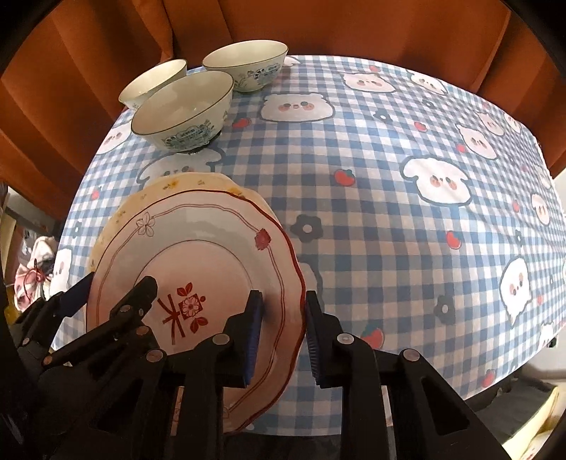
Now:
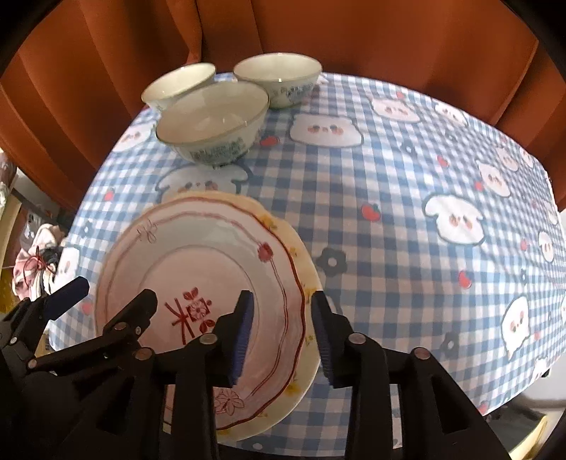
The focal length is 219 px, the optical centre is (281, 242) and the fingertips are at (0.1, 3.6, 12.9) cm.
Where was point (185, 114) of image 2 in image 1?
[157, 106]
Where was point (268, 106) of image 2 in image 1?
[236, 89]
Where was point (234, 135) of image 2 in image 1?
[201, 118]
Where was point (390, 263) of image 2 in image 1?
[369, 225]
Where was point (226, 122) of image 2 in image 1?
[197, 109]
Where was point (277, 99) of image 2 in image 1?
[246, 83]
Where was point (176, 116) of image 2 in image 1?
[149, 110]
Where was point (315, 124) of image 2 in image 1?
[286, 103]
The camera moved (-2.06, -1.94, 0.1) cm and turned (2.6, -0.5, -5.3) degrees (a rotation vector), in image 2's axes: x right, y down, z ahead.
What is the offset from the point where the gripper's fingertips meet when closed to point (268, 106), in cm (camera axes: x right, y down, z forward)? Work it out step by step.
Match in image 1: (236, 89)
Lens distortion: too large to triangulate
Depth by eye: about 18.7 cm
Right of the camera: about -1.3 cm
Down from the camera: about -13.6 cm
From the fingertips = (right, down, depth) - fingertips = (-1.3, -13.6, 18.7) - (0.1, 3.6, 12.9) = (-1.4, -17.2, 5.8) cm
Would closing now pinch that exact spot? no
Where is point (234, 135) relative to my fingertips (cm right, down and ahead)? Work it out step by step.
Match in image 1: (201, 118)
Lens distortion: too large to triangulate
Depth by eye: about 17.3 cm
Right of the camera: about -4.1 cm
Down from the camera: about -9.5 cm
From the fingertips = (right, down, depth) - fingertips = (-4.1, -9.5, 17.3) - (0.1, 3.6, 12.9) = (-4.2, -13.1, 4.4) cm
Would closing now pinch that exact spot? no
